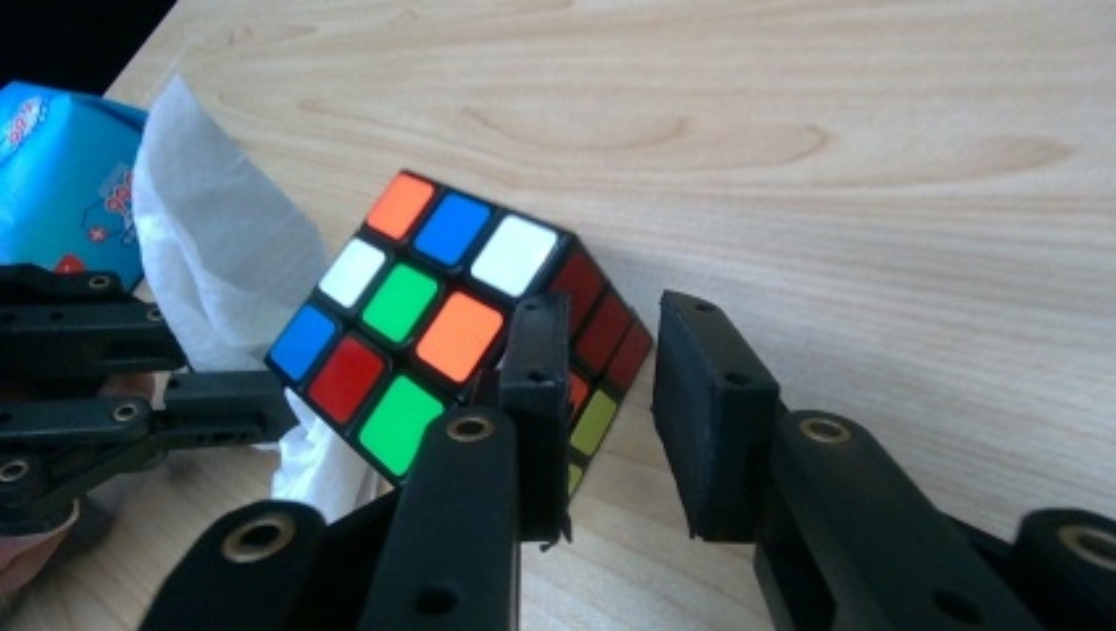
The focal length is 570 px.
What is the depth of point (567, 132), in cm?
20.0
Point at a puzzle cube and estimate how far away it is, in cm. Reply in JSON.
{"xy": [388, 343], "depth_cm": 10.8}
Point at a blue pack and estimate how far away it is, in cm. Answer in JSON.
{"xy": [72, 132], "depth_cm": 24.6}
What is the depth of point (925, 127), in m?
0.145
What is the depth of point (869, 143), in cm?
15.0
